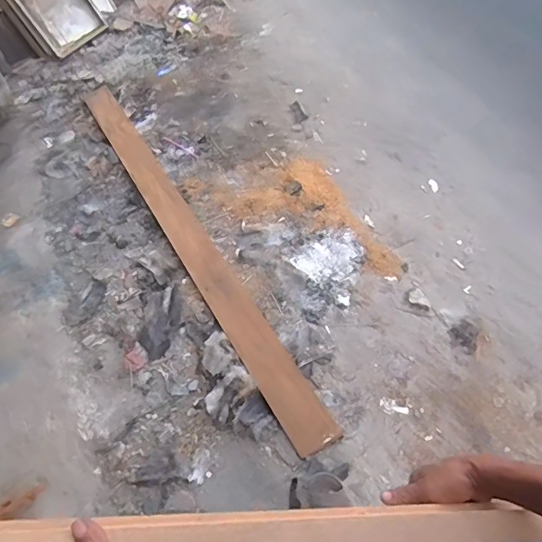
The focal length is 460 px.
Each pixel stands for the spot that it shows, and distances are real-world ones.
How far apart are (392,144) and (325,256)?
2.245ft

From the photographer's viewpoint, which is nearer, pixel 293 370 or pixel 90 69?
pixel 293 370

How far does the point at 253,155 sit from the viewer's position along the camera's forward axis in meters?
2.159

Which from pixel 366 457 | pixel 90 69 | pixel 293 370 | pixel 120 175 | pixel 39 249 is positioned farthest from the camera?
pixel 90 69

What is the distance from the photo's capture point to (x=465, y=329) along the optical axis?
1.594m

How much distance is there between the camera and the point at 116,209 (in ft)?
6.840

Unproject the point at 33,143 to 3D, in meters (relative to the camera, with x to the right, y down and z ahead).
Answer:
(-1.175, -0.630, 2.264)

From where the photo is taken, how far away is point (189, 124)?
7.541 feet

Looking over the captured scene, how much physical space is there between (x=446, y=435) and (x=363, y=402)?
265mm

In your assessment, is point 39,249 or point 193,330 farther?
point 39,249

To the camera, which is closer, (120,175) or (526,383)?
(526,383)

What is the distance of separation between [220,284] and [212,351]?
10.86 inches

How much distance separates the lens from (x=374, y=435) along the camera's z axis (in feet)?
4.676

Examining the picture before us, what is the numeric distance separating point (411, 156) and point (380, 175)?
17.1cm

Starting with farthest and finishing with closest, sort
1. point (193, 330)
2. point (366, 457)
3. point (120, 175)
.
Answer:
1. point (120, 175)
2. point (193, 330)
3. point (366, 457)

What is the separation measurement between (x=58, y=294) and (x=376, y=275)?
4.099 ft

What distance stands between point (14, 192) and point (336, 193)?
1458mm

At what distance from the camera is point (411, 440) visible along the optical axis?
1.406 metres

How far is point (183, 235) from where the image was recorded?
1863 millimetres

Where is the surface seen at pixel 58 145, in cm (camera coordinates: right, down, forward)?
(-105.1, -62.4, 226.9)

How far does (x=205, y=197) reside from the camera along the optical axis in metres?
2.071

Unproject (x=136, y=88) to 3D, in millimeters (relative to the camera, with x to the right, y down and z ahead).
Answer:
(-715, -974, 2438)

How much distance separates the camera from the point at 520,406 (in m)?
1.422
